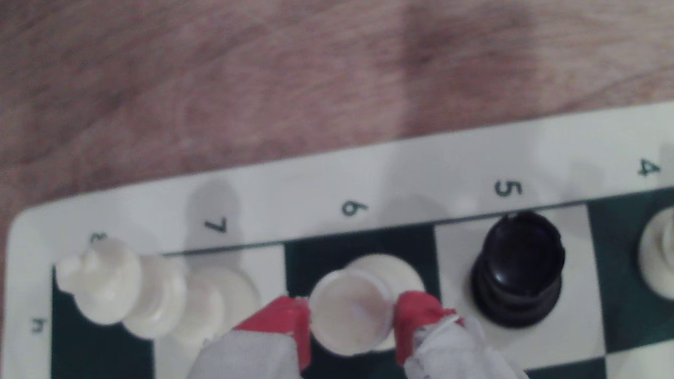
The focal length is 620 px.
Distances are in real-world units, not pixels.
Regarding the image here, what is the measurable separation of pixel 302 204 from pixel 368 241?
2.0 cm

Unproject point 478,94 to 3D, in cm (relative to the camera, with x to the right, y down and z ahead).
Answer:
(3.6, -2.4, 15.5)

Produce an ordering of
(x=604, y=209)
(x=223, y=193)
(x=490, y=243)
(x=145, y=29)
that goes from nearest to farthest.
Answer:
(x=490, y=243)
(x=604, y=209)
(x=223, y=193)
(x=145, y=29)

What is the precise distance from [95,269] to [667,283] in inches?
4.75

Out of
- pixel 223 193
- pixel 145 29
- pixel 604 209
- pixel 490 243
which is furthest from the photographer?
pixel 145 29

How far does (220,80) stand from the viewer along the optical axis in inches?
6.91

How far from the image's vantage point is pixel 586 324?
0.427 ft

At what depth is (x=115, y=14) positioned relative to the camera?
196 mm

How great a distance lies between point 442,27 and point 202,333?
102 mm

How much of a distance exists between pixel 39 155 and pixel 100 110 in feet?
0.09

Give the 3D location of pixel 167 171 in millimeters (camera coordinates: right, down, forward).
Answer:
(-48, -5, 170)

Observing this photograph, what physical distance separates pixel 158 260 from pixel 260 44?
0.08 meters

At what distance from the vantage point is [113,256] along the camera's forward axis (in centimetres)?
10.1

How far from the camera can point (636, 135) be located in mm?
141

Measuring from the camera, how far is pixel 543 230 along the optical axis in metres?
0.11

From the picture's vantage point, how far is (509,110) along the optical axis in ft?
0.50

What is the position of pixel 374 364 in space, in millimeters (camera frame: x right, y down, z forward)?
(9, 41, 139)

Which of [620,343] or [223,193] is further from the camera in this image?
[223,193]

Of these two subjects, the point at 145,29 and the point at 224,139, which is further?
the point at 145,29

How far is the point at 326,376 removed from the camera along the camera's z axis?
0.14 m

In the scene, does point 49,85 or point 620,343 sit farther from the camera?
point 49,85

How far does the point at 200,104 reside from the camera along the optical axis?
174mm

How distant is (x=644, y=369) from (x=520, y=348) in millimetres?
32
